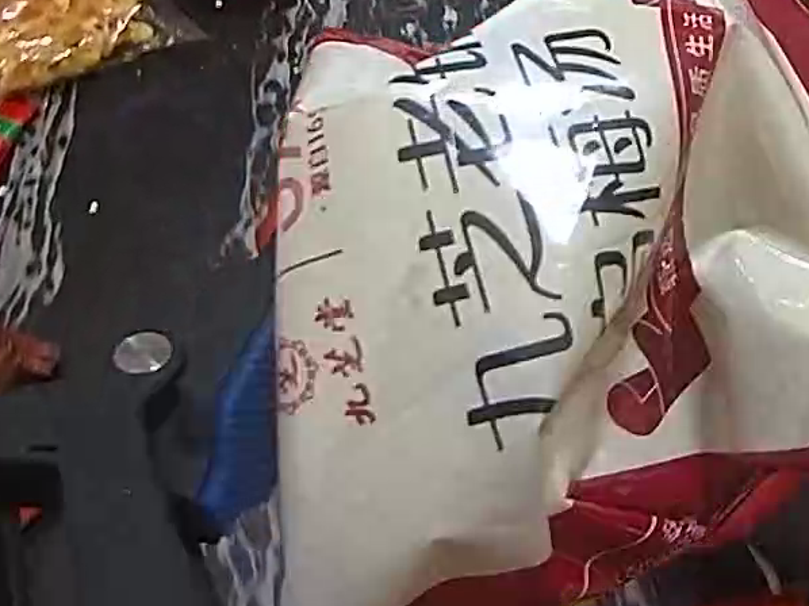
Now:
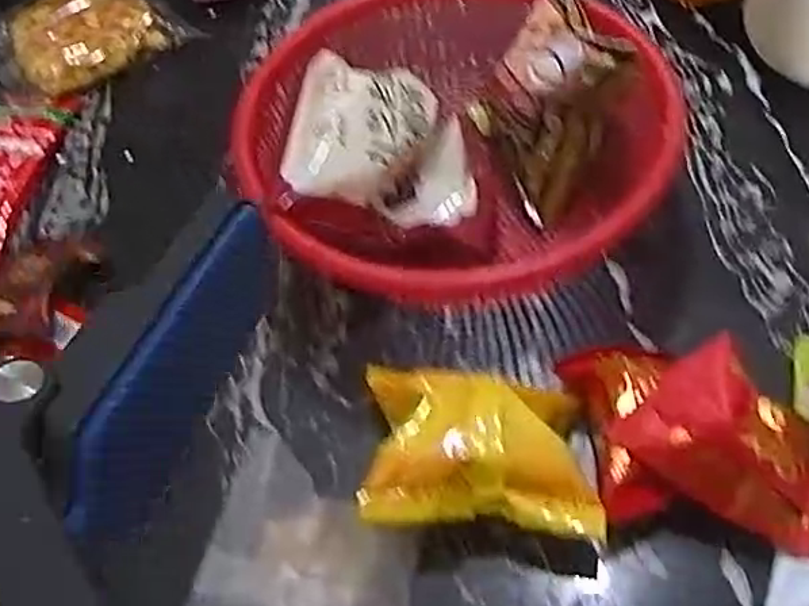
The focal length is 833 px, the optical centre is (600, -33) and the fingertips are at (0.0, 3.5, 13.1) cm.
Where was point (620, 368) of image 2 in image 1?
out of view
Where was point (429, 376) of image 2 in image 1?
out of view
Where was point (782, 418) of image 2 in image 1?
out of view
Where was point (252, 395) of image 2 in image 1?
[265, 604]
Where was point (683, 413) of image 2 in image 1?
out of view
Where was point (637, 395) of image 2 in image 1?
out of view
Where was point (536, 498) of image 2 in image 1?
out of view
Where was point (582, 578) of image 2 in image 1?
out of view
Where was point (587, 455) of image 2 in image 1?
out of view
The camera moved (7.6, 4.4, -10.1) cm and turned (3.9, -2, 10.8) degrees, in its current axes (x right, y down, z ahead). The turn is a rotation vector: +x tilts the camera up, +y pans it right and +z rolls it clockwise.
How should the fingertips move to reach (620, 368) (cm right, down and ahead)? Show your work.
In image 1: out of view, so can't triangulate
Depth by eye ≈ 25.0 cm
Right of the camera ≈ 0.7 cm
Down from the camera ≈ 13.1 cm
Offset = (right, down, depth) - fingertips = (0.7, 13.1, 25.0) - (0.0, 3.5, 13.1) = (0.7, 9.6, 11.9) cm
Would closing now pinch that exact spot? no
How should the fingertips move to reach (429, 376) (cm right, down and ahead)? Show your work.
In image 1: out of view, so can't triangulate
Depth by eye ≈ 24.1 cm
Right of the camera ≈ -5.5 cm
Down from the camera ≈ 13.2 cm
Offset = (right, down, depth) - fingertips = (-5.5, 13.2, 24.1) - (0.0, 3.5, 13.1) = (-5.5, 9.7, 11.0) cm
Would closing now pinch that exact spot? no
